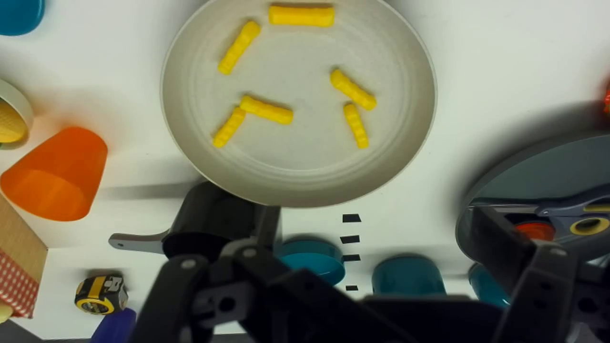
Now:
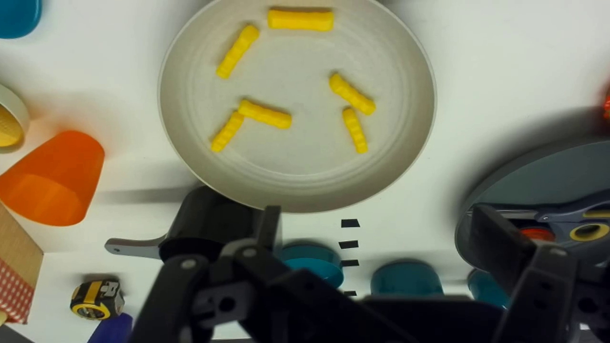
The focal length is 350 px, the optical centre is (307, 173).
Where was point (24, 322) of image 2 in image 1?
[29, 316]
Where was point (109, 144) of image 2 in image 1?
[112, 140]
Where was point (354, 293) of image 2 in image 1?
[356, 288]
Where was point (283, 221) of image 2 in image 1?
[284, 219]
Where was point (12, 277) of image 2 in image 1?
[17, 273]
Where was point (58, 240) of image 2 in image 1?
[62, 235]
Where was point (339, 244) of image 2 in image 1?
[340, 238]
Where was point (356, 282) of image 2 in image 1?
[358, 277]
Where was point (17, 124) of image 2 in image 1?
[21, 120]
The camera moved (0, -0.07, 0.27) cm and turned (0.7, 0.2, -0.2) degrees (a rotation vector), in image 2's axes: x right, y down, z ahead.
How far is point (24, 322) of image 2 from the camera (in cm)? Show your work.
In image 1: (29, 316)
Lens distortion: small
Corrected for the turn = (29, 316) rotated by (-0.7, -0.2, 0.2) degrees = (25, 320)
Disparity in y = 320 - 322 = -2 px, too small to triangulate
Depth ≈ 48.1 cm
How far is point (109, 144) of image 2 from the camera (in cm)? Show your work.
In image 1: (112, 140)
Lens distortion: small
Corrected for the turn = (112, 140) rotated by (-0.7, -0.2, 0.2) degrees = (111, 144)
Disparity in x = 111 - 109 = 2 px, too small to triangulate
Depth ≈ 38.1 cm
